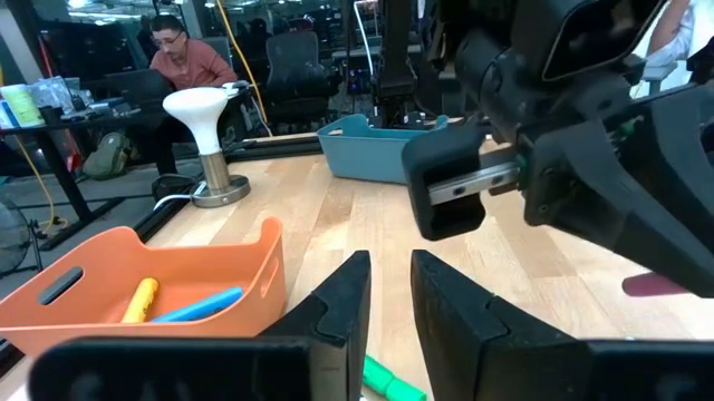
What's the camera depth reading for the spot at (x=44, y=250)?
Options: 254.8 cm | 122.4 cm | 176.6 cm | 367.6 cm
254.8 cm

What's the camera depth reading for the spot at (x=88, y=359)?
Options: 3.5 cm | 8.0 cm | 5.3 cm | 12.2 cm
3.5 cm

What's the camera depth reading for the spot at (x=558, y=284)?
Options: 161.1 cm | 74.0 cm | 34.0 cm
34.0 cm

